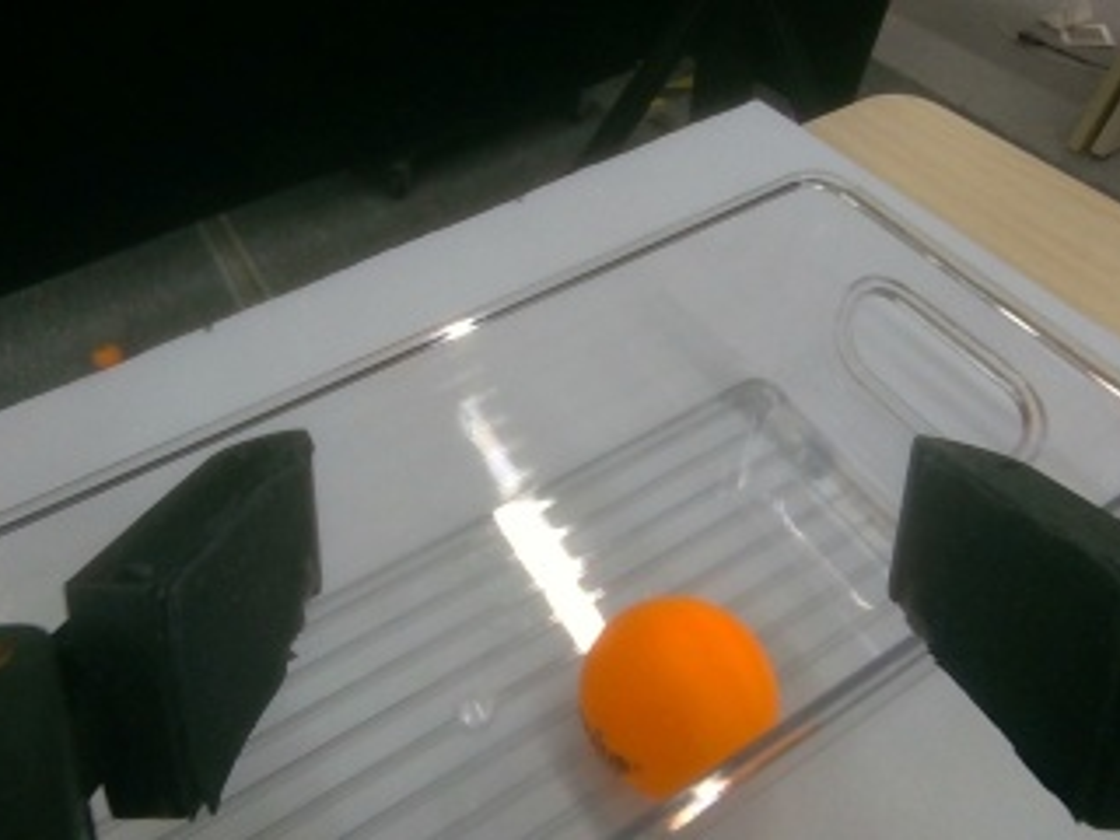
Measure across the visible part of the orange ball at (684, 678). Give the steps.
Actual size ~ 3.8 cm
Endpoints: (596, 740), (751, 632)
Size in pixels = sqrt((751 - 596)**2 + (740 - 632)**2) = 189 px
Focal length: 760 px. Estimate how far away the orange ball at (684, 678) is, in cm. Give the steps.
Depth = focal length * actual size / size in pixels = 760 * 3.8 / 189 = 15.3 cm
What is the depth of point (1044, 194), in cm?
32.5
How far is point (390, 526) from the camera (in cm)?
21.0
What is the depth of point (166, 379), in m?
0.253
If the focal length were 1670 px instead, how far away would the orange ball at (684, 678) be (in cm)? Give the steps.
Depth = focal length * actual size / size in pixels = 1670 * 3.8 / 189 = 33.6 cm
